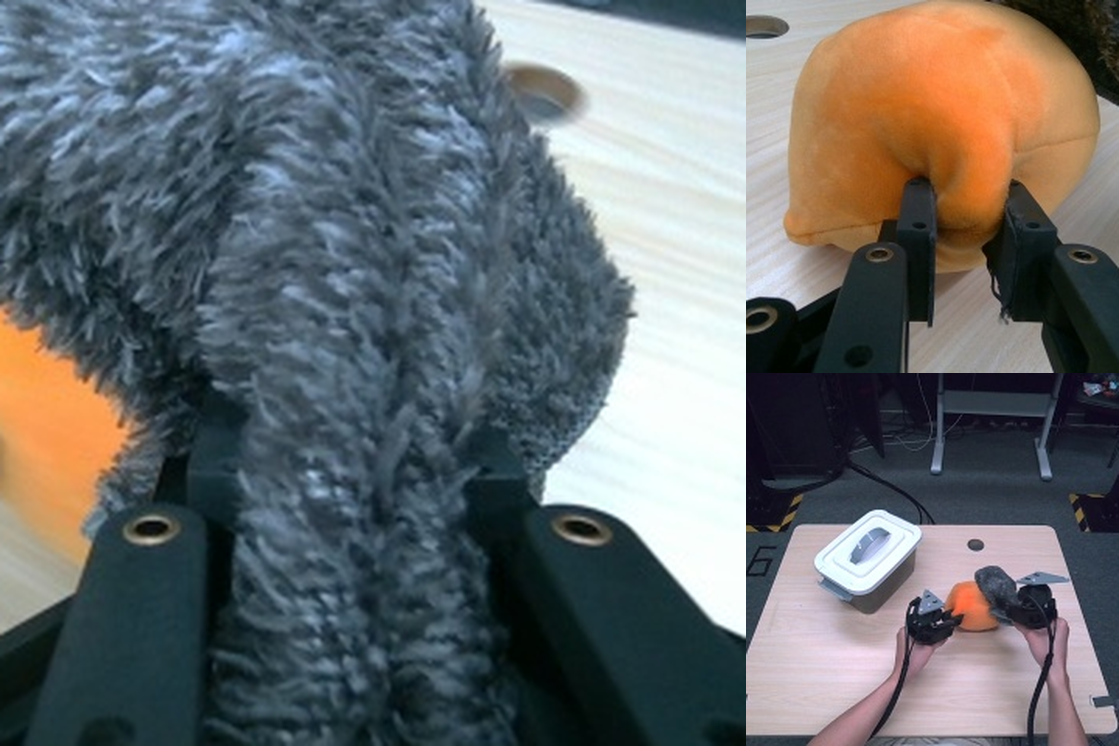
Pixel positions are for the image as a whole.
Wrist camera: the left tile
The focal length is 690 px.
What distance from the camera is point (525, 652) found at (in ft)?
0.24

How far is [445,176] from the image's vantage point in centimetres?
8.3

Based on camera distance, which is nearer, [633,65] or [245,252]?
[245,252]

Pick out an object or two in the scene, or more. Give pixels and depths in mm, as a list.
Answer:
- orange plush (1, 414): 140 mm
- grey cloth (296, 313): 76 mm

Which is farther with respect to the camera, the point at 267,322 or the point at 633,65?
the point at 633,65

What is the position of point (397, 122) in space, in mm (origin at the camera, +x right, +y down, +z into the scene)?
(3, -30, 83)

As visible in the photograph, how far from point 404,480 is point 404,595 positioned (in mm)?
12

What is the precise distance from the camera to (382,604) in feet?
0.24

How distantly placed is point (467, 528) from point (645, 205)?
0.28m

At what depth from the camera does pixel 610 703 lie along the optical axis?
0.179 ft

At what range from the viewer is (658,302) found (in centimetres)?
28.7

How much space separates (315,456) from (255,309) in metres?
0.02

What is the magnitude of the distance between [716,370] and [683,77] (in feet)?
0.59

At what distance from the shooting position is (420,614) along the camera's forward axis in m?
0.07

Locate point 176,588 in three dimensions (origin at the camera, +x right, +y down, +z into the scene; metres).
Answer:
(-0.018, 0.019, 0.060)

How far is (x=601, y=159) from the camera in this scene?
332mm

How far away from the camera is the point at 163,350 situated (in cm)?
8.8

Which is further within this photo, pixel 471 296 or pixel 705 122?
pixel 705 122
